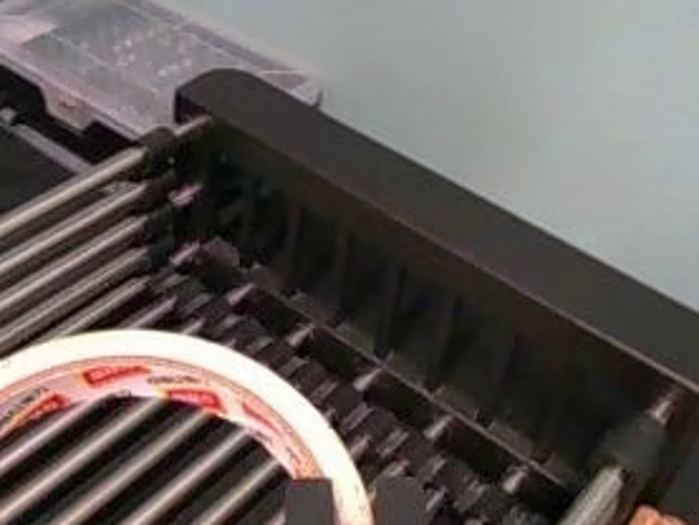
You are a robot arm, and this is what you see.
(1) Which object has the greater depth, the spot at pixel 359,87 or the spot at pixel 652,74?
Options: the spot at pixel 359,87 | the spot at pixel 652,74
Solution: the spot at pixel 359,87
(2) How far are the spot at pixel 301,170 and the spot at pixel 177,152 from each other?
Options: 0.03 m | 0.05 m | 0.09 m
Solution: 0.05 m
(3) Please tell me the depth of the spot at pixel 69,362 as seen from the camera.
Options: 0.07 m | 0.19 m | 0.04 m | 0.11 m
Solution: 0.19 m
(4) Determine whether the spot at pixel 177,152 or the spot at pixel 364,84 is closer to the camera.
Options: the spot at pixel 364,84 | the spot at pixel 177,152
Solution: the spot at pixel 177,152
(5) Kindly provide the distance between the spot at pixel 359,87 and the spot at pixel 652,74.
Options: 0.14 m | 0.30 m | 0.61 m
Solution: 0.14 m
